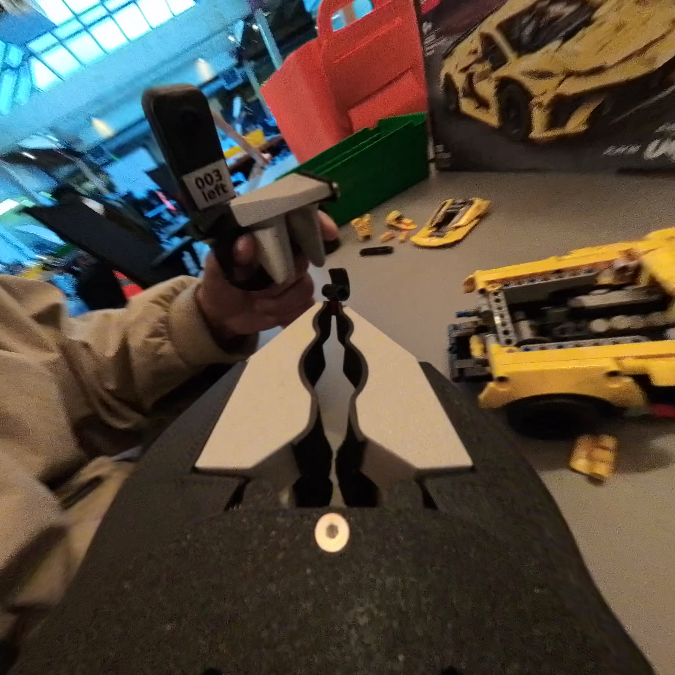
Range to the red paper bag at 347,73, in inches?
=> 23.5 inches.
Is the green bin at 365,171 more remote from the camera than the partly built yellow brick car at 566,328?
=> Yes.
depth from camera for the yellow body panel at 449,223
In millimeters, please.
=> 398 millimeters.
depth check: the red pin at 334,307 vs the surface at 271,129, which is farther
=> The surface at 271,129.
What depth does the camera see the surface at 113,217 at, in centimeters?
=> 240.3 centimeters.
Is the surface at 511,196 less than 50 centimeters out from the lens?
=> Yes.
